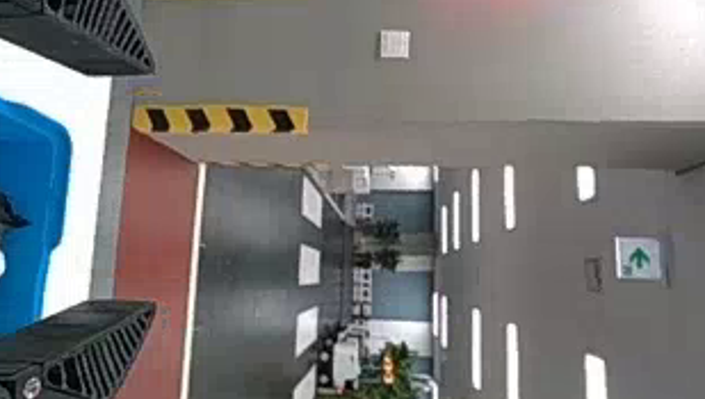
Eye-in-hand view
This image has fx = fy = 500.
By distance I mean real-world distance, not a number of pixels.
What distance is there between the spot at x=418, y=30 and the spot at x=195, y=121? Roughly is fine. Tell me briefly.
Approximately 1.1 m.
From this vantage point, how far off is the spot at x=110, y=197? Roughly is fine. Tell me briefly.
2.1 m.
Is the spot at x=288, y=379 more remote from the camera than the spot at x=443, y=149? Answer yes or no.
yes
